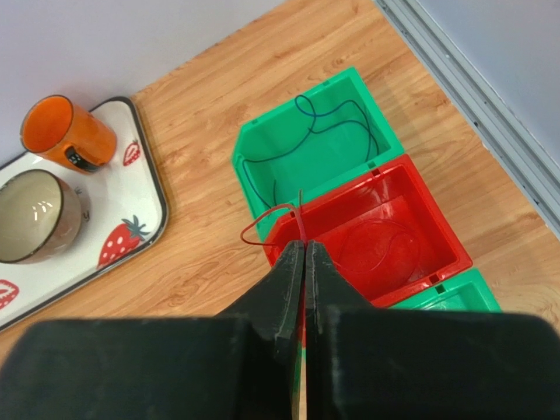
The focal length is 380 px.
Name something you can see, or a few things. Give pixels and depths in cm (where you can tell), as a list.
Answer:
- red bin [331,219]: 40.6 cm
- dark cable [334,114]
- thin red cable [301,224]

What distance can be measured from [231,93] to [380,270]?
0.329 m

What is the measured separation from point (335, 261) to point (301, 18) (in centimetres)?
36.3

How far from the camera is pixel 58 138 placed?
55.7 centimetres

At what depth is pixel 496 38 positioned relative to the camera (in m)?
0.409

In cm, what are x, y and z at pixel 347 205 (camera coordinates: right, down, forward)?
(7.1, -0.5, 38.9)

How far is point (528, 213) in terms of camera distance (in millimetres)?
372

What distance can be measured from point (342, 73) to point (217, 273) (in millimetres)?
276

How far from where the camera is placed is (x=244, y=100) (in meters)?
0.537

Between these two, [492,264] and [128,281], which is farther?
[128,281]

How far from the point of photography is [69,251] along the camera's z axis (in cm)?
55.3

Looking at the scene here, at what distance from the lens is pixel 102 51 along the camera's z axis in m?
0.535

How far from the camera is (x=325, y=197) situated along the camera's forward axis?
368 mm

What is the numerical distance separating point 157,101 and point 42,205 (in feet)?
0.728

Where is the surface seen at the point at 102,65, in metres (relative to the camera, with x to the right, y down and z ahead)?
(-0.254, -0.208, 0.553)

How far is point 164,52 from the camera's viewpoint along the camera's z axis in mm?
572

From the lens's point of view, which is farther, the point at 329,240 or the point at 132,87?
the point at 132,87

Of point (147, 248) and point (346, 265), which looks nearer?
point (346, 265)
